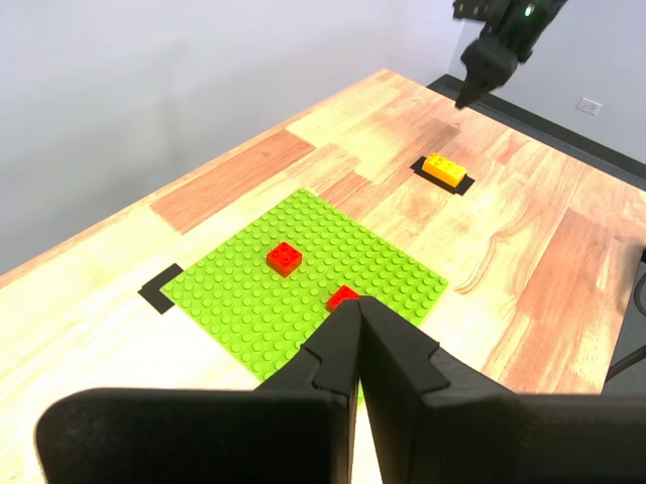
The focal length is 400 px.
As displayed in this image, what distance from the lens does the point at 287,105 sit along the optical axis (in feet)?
5.070

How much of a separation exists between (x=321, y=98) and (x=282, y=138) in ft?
3.620

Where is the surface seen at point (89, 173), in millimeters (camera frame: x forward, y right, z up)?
(1051, -616, 180)

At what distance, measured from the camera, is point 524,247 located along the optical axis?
57.8 cm

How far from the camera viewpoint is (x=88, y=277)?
46.0 cm

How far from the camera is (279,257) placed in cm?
48.8

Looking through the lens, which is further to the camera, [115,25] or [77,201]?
[77,201]

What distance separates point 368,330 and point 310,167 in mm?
574

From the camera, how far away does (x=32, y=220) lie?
1.001m

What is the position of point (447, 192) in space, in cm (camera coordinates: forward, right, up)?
(64.2, 20.6, 7.9)

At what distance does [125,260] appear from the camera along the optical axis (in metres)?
0.482

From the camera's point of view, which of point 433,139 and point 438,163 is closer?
point 438,163

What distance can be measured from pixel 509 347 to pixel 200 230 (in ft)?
1.348

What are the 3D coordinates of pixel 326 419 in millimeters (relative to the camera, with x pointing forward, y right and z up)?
(35, 1, -16)

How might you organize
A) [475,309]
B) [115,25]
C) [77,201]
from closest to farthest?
[475,309], [115,25], [77,201]

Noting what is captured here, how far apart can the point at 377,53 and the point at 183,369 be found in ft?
5.946

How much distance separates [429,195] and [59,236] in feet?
3.284

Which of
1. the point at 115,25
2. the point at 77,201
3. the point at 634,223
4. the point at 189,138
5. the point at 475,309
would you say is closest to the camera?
the point at 475,309

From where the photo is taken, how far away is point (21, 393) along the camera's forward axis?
1.212ft

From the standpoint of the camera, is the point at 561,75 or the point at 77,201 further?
the point at 561,75

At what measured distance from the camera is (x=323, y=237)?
1.778 ft

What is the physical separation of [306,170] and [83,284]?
35.0 centimetres

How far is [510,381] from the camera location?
43.6 centimetres
